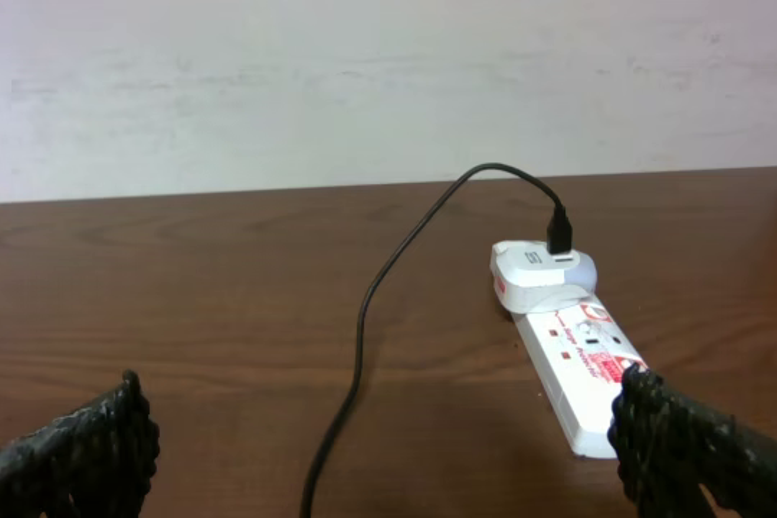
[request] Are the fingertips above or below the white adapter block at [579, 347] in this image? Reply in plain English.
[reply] In the image, the fingertips are below the white adapter block at [579, 347].
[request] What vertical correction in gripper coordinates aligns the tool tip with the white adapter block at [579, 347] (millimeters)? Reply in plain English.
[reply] You'd move 108 mm down.
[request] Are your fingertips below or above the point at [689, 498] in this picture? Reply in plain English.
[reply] The fingertips appear above the point at [689, 498] in the picture.
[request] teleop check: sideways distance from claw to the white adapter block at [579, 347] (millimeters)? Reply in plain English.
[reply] 131 mm right, approximately.
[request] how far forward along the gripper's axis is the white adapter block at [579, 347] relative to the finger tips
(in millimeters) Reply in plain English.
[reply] Looks like 180 mm.
